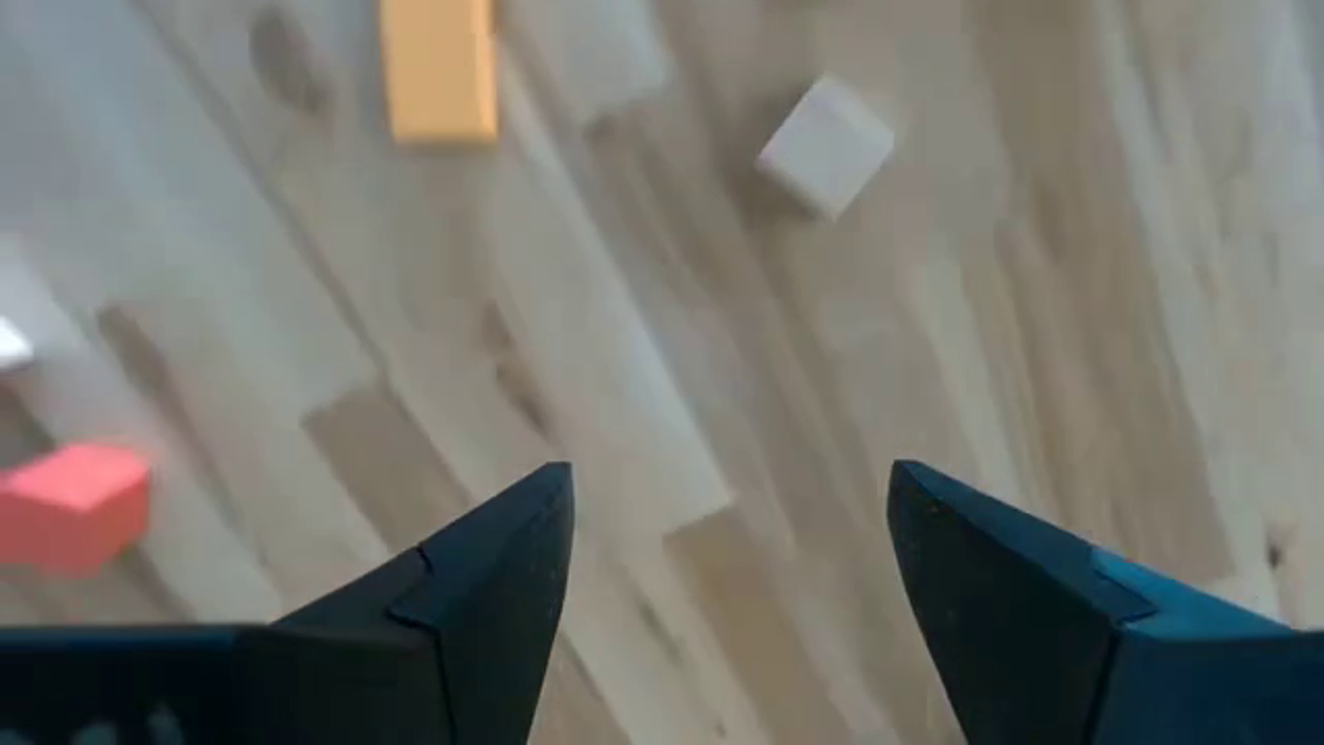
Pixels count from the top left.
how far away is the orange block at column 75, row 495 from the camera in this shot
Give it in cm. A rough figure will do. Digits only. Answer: 23
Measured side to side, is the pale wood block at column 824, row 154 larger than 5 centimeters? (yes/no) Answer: No
